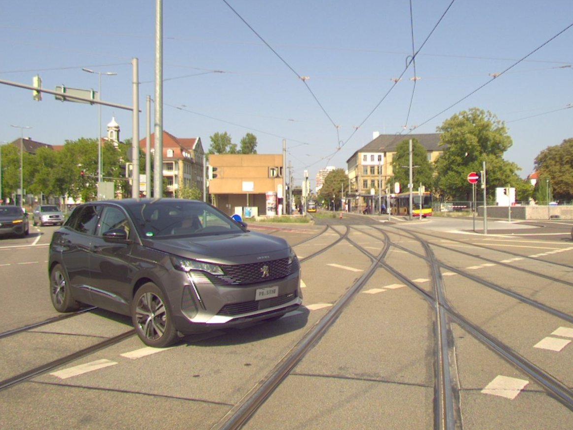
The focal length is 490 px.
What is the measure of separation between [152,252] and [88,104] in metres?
15.7

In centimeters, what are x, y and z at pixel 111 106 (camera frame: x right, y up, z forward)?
(-677, 411, 1931)

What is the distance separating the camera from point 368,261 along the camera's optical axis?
1361 centimetres

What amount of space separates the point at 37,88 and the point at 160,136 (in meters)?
8.27

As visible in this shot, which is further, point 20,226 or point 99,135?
point 99,135

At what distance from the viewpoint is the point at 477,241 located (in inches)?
831

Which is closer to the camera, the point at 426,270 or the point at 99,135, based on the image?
the point at 426,270

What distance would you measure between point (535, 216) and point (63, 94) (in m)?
44.6

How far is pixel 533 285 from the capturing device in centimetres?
891

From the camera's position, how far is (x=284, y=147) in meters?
43.7

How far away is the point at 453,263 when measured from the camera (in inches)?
495

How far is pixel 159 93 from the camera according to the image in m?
12.8

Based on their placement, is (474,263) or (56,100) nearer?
(474,263)

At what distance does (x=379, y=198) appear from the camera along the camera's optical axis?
64.0m

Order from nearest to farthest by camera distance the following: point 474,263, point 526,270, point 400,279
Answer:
point 400,279
point 526,270
point 474,263

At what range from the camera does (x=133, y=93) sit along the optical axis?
777 inches

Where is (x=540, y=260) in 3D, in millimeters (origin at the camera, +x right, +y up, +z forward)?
(6855, -1205, 13012)

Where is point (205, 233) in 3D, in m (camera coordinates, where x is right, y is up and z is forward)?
(-1.01, -0.22, 6.25)

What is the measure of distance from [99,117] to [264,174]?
79.4 ft

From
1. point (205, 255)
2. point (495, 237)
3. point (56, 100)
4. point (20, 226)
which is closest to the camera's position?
point (205, 255)

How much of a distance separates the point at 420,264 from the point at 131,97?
13.4m

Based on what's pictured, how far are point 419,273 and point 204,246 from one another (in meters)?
6.52

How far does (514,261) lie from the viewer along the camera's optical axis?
513 inches
